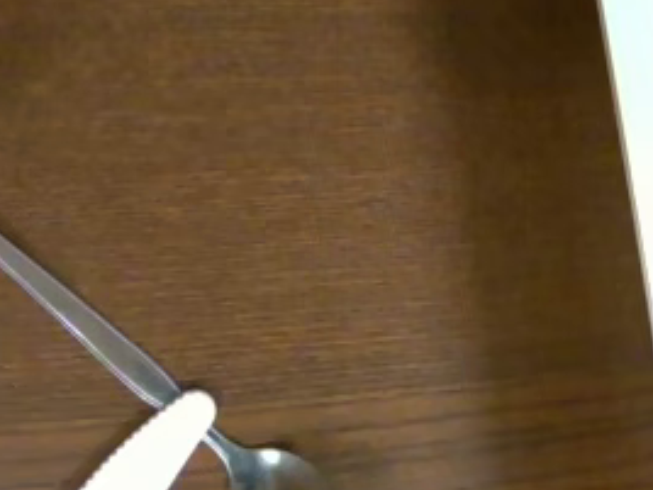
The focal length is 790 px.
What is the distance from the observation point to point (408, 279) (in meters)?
0.234

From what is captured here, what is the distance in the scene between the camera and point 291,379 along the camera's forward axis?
0.229m

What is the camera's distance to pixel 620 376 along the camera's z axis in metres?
0.237

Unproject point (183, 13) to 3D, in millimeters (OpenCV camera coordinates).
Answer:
(-43, -69, 233)

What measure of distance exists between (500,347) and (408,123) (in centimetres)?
7.2

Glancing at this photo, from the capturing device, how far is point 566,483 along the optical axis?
23.4 centimetres

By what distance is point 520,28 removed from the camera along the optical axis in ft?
0.791

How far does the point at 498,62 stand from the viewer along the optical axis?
0.240m

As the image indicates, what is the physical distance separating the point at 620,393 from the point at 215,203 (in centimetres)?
13.2

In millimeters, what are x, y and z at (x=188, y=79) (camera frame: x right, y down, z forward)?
(-41, -49, 232)

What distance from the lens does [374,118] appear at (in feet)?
0.773

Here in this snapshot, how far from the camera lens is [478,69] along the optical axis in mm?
239

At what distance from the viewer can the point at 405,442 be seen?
0.757 ft

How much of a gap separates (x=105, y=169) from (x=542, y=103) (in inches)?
5.18

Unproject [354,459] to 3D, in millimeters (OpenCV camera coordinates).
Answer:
(8, 61, 229)

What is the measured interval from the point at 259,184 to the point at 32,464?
0.102 m

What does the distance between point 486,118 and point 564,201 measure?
3.4cm
